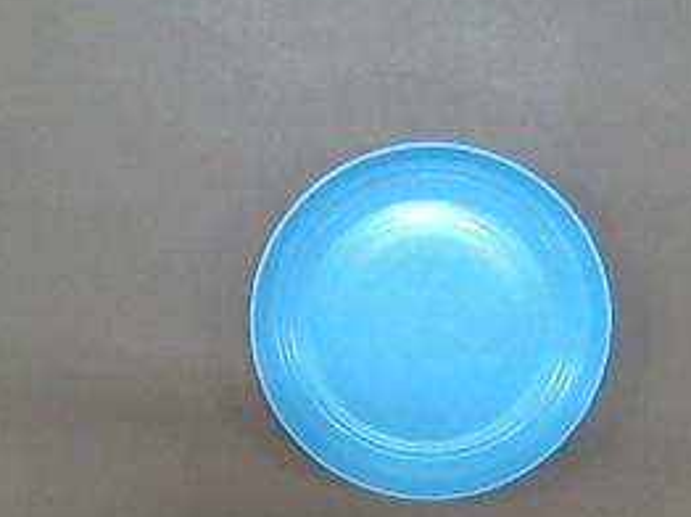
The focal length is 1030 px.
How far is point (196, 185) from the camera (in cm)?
57.2
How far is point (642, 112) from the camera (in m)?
0.566
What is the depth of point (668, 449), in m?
0.595
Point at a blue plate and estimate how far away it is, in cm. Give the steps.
Position in the image: (431, 320)
Edge pixels: (249, 321), (613, 321)
Span in pixels = 613 − 249 = 364 px
Physical span ≈ 19.9 cm
Distance from the camera = focal length × physical span ÷ span in pixels = 1030 × 19.9 ÷ 364 = 56.3 cm
